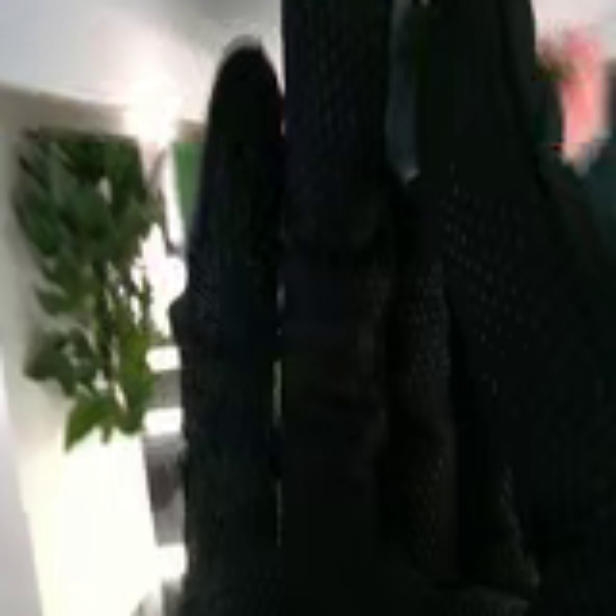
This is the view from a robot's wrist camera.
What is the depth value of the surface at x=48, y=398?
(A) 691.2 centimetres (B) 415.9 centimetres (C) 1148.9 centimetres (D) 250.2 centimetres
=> (D) 250.2 centimetres
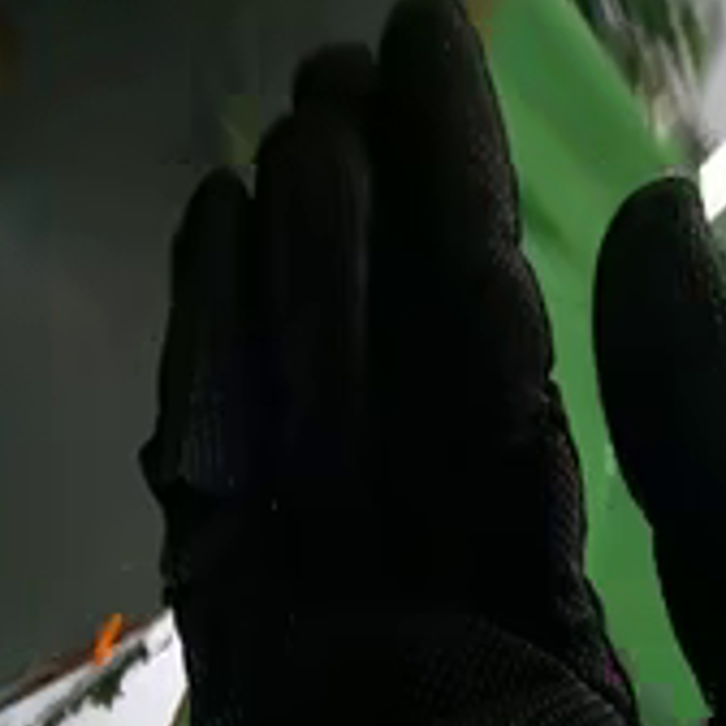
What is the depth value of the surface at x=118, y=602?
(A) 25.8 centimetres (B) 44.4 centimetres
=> (A) 25.8 centimetres
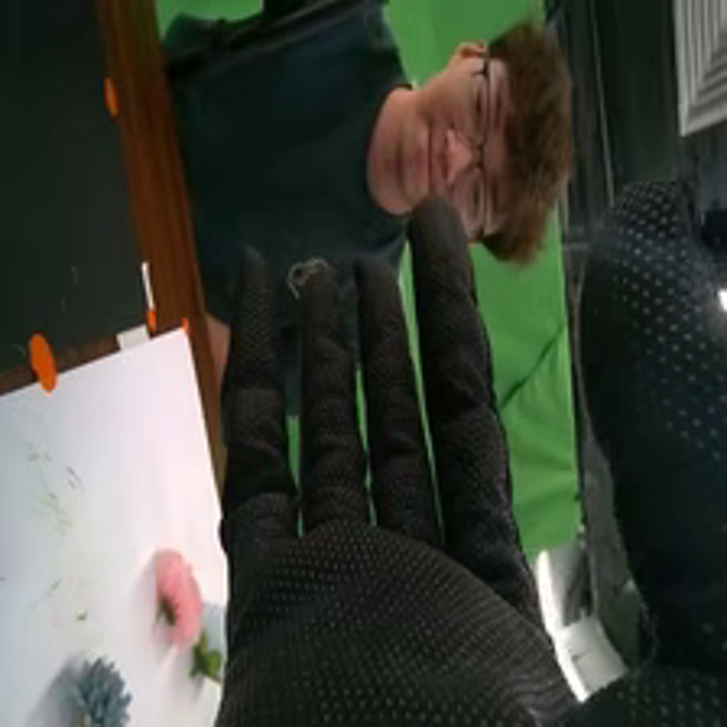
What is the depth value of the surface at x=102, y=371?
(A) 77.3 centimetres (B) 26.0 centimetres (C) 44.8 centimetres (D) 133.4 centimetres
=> (B) 26.0 centimetres
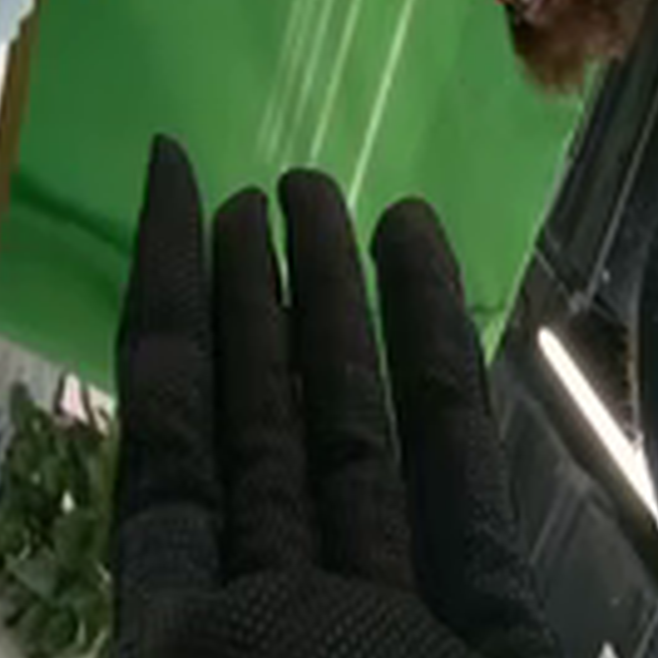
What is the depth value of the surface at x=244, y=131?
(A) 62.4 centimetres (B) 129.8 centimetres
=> (B) 129.8 centimetres
